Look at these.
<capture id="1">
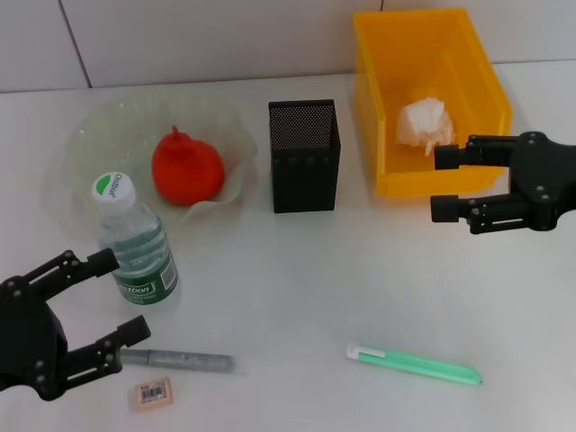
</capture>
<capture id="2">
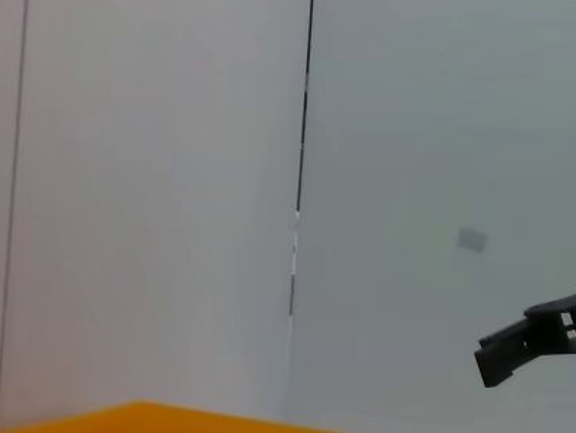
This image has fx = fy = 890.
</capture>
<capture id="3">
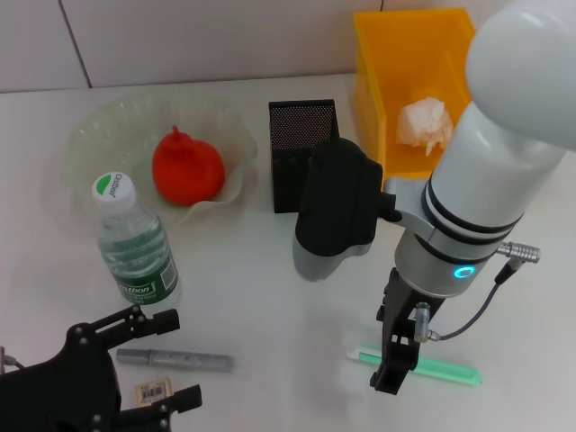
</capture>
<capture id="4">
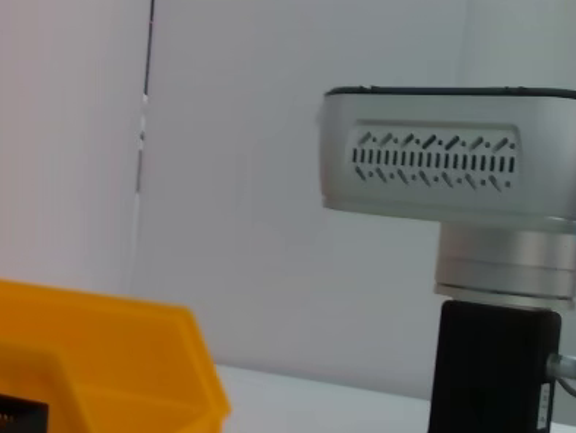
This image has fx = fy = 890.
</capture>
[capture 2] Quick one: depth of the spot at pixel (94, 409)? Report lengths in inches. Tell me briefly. Its depth is about 28.1 inches.
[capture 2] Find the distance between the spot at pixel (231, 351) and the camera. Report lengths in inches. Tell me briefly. Its depth is about 35.0 inches.
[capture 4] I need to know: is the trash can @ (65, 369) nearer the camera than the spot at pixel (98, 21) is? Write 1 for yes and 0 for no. 1
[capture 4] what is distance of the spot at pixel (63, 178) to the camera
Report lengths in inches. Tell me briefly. 32.3 inches from the camera.
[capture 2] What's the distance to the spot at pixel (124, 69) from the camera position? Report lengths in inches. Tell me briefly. I'd say 28.3 inches.
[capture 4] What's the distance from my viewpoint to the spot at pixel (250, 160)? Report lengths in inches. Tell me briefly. It's about 35.5 inches away.
